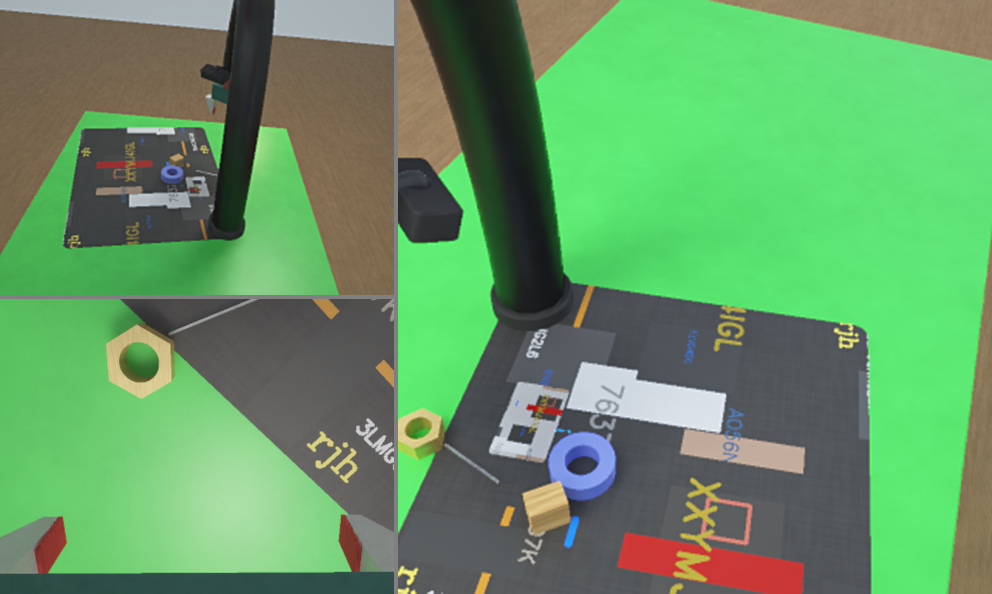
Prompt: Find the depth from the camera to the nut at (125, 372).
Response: approx. 11.0 inches

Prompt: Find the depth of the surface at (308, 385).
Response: approx. 11.4 inches

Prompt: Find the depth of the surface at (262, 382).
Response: approx. 11.5 inches

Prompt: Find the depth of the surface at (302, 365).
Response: approx. 11.3 inches

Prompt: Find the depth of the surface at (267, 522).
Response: approx. 12.8 inches

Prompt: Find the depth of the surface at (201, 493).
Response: approx. 12.7 inches

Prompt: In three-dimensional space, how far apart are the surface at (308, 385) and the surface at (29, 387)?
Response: approx. 7.3 inches

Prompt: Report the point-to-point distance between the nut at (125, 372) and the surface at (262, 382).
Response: approx. 3.5 inches

